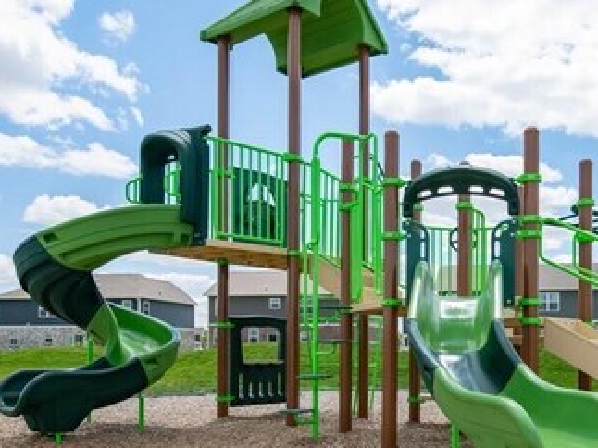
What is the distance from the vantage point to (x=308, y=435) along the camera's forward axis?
8.67 m

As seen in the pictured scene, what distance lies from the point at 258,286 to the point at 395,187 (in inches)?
1689

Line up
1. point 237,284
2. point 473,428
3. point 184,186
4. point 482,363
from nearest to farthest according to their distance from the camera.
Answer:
point 473,428 < point 482,363 < point 184,186 < point 237,284

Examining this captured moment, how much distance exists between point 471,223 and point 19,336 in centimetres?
4938

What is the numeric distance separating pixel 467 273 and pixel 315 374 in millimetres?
2252

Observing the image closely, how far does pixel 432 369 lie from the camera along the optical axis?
6.21 meters

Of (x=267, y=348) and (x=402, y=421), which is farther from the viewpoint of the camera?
(x=267, y=348)

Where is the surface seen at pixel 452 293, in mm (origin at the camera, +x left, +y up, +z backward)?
(-2183, -986, -10735)

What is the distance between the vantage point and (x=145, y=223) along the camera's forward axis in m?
9.21

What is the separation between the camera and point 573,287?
137 feet

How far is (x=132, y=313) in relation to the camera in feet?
37.0

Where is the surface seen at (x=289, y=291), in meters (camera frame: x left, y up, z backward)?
(0.10, -0.79, -9.08)

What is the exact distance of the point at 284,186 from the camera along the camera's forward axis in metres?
9.77

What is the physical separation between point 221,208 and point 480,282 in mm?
3259

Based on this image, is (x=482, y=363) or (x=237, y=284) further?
(x=237, y=284)

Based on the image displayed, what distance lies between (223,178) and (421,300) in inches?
120

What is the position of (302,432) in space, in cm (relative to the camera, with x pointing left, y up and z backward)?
(-5, -243, -896)

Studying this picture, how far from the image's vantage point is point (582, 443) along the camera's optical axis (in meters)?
5.28

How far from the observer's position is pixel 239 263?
10.4 metres

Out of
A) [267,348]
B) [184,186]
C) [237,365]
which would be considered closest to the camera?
[184,186]

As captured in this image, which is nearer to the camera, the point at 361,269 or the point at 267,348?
the point at 361,269

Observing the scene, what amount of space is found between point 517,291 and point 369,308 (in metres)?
1.89

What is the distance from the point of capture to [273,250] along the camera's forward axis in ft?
31.6
